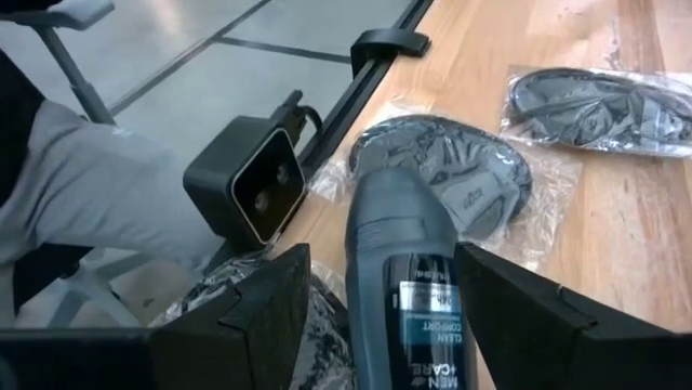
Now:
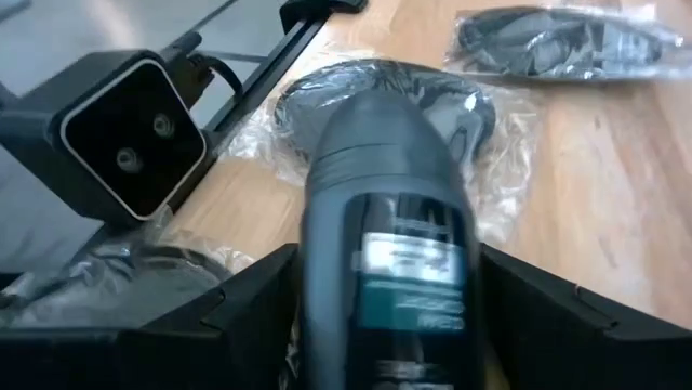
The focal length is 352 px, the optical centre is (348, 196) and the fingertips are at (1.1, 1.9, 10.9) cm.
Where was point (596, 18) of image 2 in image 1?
[637, 92]
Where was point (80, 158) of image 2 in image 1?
[238, 204]
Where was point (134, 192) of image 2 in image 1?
[261, 224]
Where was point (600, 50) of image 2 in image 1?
[639, 124]
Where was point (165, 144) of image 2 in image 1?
[282, 187]
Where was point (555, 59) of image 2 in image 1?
[598, 131]
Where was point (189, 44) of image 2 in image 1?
[294, 101]
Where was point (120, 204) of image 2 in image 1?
[255, 234]
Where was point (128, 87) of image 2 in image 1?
[267, 149]
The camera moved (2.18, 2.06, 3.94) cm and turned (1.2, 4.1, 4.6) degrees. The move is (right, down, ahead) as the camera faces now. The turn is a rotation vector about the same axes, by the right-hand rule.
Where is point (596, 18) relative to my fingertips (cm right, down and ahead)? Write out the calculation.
Same point in image 1: (637, 92)
Lens distortion: small
Corrected for the turn = (637, 92) rotated by (-1.2, -4.1, -4.6) degrees = (587, 85)
Disparity in y = 85 - 18 = 67 px
Pixels from centre = 85 - 196 = -111 px
Depth = (focal length * move down - pixels from centre * move ahead) / disparity = (352 * 2.06 - (-111) * 3.94) / 67 = (725.12 - (-437.34)) / 67 = 1162.46 / 67 = 17.4 cm
Right of the camera = (x - centre x) * depth / focal length = (596 - 348) * 17.4 / 352 = 12.3 cm
Down from the camera = (y - centre y) * depth / focal length = (18 - 196) * 17.4 / 352 = -8.8 cm
From the fingertips = (right, down, depth) - fingertips = (12.3, -8.8, 17.4) - (1.1, 1.9, 10.9) = (11.2, -10.7, 6.5) cm
If I closed now, would that point be between the fingertips? no
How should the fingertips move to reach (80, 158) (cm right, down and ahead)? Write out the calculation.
Same point in image 1: (238, 204)
Lens distortion: small
Corrected for the turn = (238, 204) rotated by (-1.2, -4.1, -4.6) degrees = (211, 222)
Disparity in x = 211 - 80 = 131 px
Pixels from centre = 211 - 348 = -137 px
Depth = (focal length * move right - pixels from centre * move ahead) / disparity = (352 * 2.18 - (-137) * 3.94) / 131 = (767.36 - (-539.78)) / 131 = 1307.14 / 131 = 10.0 cm
Right of the camera = (x - centre x) * depth / focal length = (80 - 348) * 10.0 / 352 = -7.6 cm
Down from the camera = (y - centre y) * depth / focal length = (158 - 196) * 10.0 / 352 = -1.1 cm
From the fingertips = (right, down, depth) - fingertips = (-7.6, -1.1, 10.0) - (1.1, 1.9, 10.9) = (-8.7, -3.0, -0.9) cm
If I closed now, would that point be between the fingertips? no
